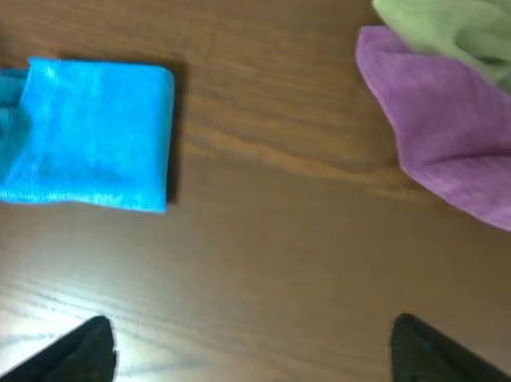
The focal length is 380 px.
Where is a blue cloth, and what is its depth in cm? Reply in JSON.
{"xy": [70, 144], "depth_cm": 30.3}
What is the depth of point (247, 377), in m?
0.336
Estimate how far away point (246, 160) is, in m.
0.341
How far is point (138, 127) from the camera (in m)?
0.306
